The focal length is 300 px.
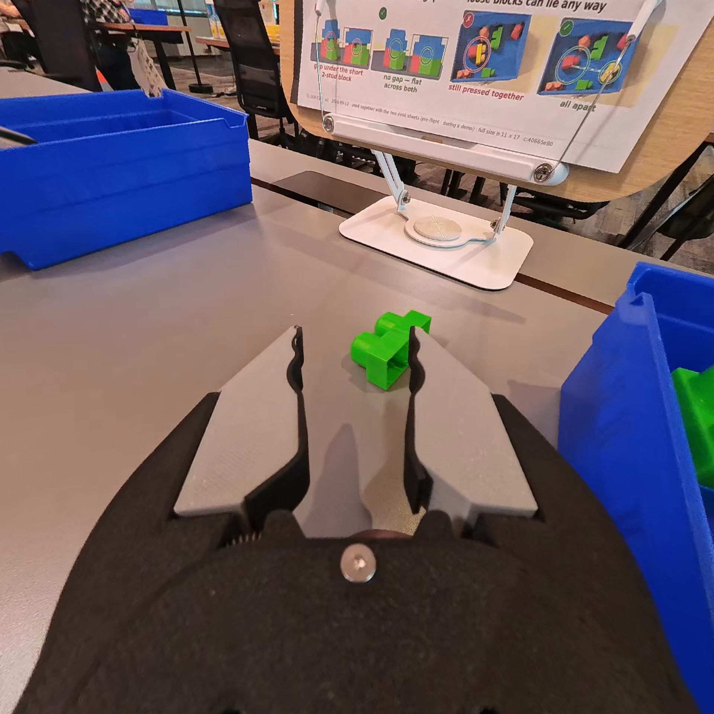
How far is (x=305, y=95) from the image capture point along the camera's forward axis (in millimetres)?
287

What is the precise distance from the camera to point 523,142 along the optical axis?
22.2cm

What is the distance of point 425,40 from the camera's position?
225 millimetres

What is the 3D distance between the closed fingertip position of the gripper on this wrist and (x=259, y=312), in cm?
15.9

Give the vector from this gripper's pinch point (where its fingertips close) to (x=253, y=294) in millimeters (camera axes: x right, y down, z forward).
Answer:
(-103, -48, 146)

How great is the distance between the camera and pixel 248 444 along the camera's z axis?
0.246ft

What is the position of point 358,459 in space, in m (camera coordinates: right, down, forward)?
(0.001, 0.066, 0.192)

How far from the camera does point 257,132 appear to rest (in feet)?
10.050

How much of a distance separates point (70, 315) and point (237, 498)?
0.311 metres

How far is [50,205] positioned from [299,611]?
41.0cm

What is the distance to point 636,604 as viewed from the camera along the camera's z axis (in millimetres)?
49

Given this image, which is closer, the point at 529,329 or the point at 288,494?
the point at 288,494

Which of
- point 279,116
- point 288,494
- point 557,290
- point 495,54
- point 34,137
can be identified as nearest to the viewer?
point 288,494

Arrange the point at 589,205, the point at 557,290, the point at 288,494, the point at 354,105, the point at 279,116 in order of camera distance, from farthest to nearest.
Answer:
the point at 279,116
the point at 589,205
the point at 557,290
the point at 354,105
the point at 288,494

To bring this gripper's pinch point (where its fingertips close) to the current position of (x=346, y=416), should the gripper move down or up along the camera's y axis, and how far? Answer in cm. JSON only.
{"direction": "down", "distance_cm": 5.7}

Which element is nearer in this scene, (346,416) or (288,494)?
(288,494)

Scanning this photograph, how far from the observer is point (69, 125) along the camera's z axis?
0.394 m

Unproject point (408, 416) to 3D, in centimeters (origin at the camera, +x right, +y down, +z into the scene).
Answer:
(1.5, 1.8, 8.9)

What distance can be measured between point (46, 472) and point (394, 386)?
22.3cm

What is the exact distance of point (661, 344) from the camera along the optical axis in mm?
128

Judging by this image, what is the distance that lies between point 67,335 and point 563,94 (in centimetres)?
41.4

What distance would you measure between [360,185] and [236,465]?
0.542 metres

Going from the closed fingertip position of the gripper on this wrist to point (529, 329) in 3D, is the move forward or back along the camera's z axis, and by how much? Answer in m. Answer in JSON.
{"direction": "forward", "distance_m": 0.132}

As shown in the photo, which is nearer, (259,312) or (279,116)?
(259,312)

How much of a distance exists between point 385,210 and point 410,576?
46.5cm

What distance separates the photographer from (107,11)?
9.195 feet

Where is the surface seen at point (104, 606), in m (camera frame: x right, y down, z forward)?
(-0.040, 0.040, 0.048)
